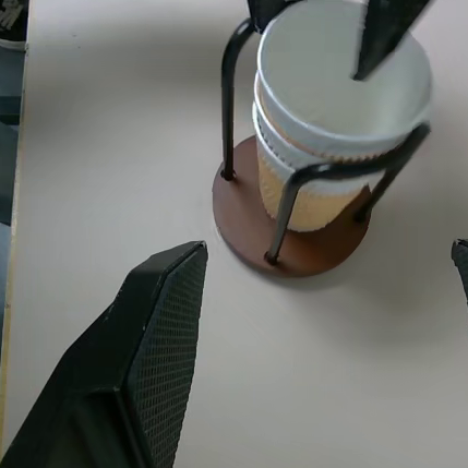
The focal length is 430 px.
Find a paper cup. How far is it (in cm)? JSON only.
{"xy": [310, 39], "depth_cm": 16.6}
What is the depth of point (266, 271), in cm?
27.6
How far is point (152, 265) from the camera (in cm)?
8.2
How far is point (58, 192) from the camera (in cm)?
27.6
